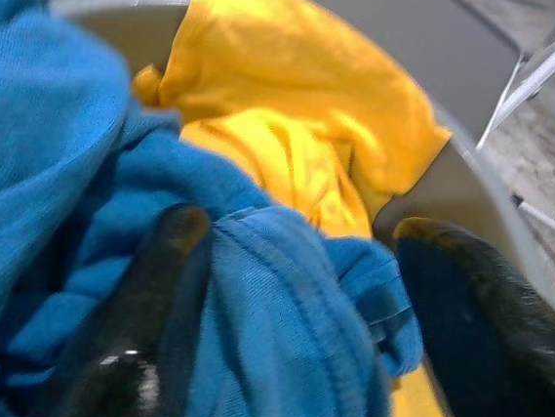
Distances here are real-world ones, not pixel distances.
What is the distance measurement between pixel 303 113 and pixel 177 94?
3.46 inches

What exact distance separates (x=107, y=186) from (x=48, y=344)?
1.69 inches

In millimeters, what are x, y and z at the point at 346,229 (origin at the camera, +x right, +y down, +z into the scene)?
(45, 14, 255)

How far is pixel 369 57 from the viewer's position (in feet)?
0.78

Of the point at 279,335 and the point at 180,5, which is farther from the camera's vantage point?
the point at 180,5

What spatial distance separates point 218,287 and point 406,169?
196 mm

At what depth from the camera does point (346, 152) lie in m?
0.27

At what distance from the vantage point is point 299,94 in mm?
266

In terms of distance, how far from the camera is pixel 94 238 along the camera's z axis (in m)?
0.11

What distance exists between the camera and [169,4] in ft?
0.72

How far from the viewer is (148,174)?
0.11 metres

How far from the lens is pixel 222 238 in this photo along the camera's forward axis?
10.2cm

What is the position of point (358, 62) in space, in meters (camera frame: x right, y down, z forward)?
(0.050, -0.091, 0.241)

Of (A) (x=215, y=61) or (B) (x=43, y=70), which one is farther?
(A) (x=215, y=61)

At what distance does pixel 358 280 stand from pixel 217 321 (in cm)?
6.5

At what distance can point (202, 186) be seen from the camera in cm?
12.1

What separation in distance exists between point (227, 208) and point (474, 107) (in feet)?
1.74

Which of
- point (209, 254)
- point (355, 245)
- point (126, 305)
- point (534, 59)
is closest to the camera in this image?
point (126, 305)

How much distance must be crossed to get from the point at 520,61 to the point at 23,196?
76.0cm

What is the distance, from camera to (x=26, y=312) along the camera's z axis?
0.291 feet

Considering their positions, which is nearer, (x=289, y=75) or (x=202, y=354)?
(x=202, y=354)

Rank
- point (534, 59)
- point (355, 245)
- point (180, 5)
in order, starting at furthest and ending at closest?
point (534, 59) → point (180, 5) → point (355, 245)

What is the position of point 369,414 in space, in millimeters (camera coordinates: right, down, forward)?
(22, 50, 95)
